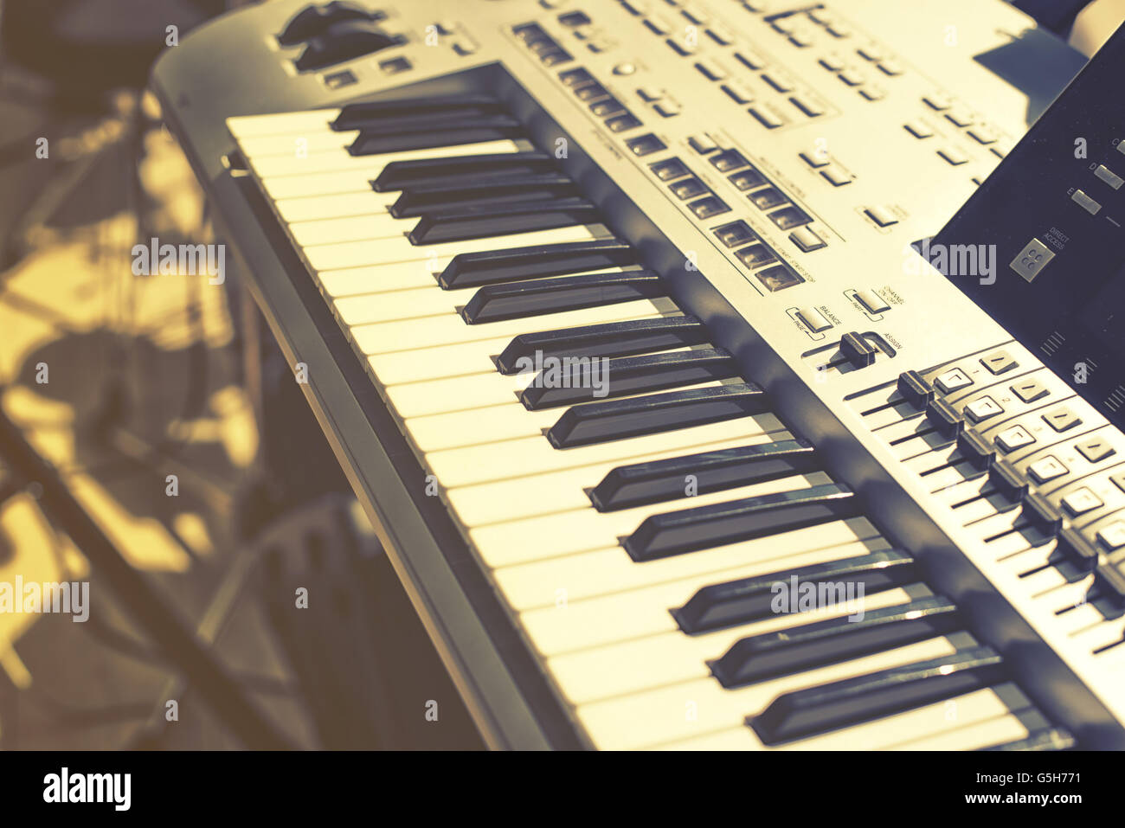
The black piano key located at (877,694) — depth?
Estimated at 50.9 cm.

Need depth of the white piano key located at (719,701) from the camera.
That's 50.5 cm.

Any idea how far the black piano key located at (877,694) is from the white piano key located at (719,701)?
5.5 cm

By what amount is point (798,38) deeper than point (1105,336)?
Point (798,38) sits 18.0 cm further back.

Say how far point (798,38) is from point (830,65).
I get 2.8 cm.

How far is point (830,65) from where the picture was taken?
73.2 cm or so.

